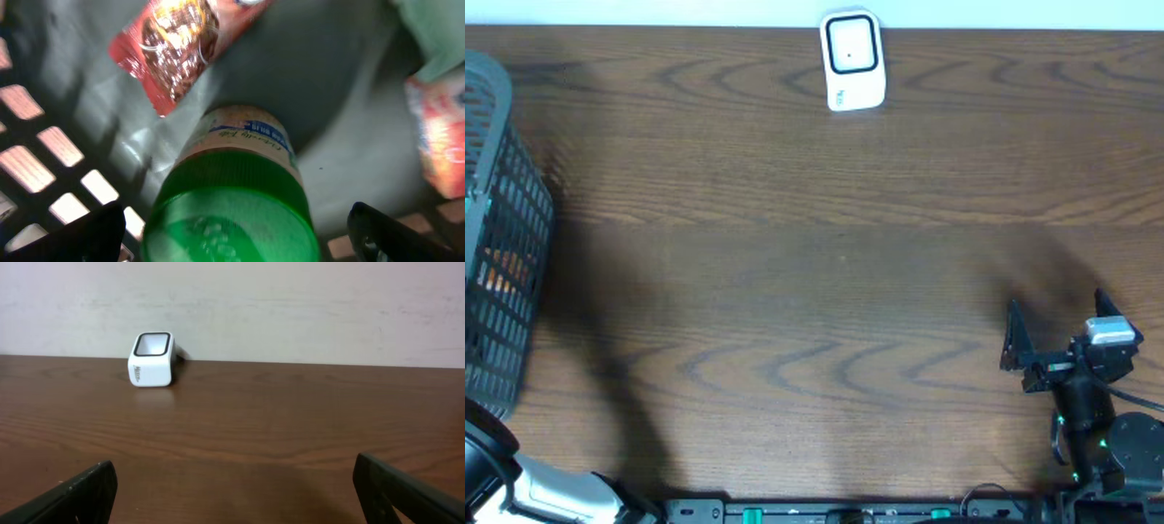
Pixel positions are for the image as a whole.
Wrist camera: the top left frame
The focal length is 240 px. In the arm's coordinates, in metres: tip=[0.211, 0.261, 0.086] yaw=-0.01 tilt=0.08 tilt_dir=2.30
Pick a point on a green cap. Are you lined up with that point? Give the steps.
Green cap: at (233, 214)
Where the gripper would land: (231, 215)
Error right in the picture ≈ 0.002 m
Error up in the picture ≈ 0.014 m
Picture right, in the arm's axes = (cos(yaw), sin(yaw)) = (cos(-0.01), sin(-0.01)) = (1.000, -0.010)
Picture up, in the arm's axes = (-sin(yaw), cos(yaw)) = (0.010, 1.000)
Move = error right × picture right + error up × picture up = 0.002 × (1.000, -0.010) + 0.014 × (0.010, 1.000) = (0.002, 0.014) m
Goal = tip + move = (0.211, 0.261) + (0.002, 0.014) = (0.213, 0.275) m
Distance to move = √(0.002² + 0.014²) = 0.014 m
Lined up (within 0.02 m)? 0.014 < 0.02, so yes
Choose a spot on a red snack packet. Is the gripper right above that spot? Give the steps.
Red snack packet: at (178, 44)
Where the gripper would land: (231, 215)
Error right in the picture ≈ -0.032 m
Error up in the picture ≈ 0.062 m
Picture right, in the arm's axes = (cos(yaw), sin(yaw)) = (cos(-0.01), sin(-0.01)) = (1.000, -0.010)
Picture up, in the arm's axes = (-sin(yaw), cos(yaw)) = (0.010, 1.000)
Move = error right × picture right + error up × picture up = -0.032 × (1.000, -0.010) + 0.062 × (0.010, 1.000) = (-0.031, 0.062) m
Goal = tip + move = (0.211, 0.261) + (-0.031, 0.062) = (0.180, 0.323) m
Distance to move = √((-0.031)² + 0.062²) = 0.069 m
Lined up (within 0.02 m)? 0.069 ≥ 0.02, so no
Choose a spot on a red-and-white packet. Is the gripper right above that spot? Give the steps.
Red-and-white packet: at (439, 138)
Where the gripper would land: (231, 215)
Error right in the picture ≈ 0.109 m
Error up in the picture ≈ 0.017 m
Picture right, in the arm's axes = (cos(yaw), sin(yaw)) = (cos(-0.01), sin(-0.01)) = (1.000, -0.010)
Picture up, in the arm's axes = (-sin(yaw), cos(yaw)) = (0.010, 1.000)
Move = error right × picture right + error up × picture up = 0.109 × (1.000, -0.010) + 0.017 × (0.010, 1.000) = (0.109, 0.016) m
Goal = tip + move = (0.211, 0.261) + (0.109, 0.016) = (0.320, 0.277) m
Distance to move = √(0.109² + 0.016²) = 0.110 m
Lined up (within 0.02 m)? 0.110 ≥ 0.02, so no
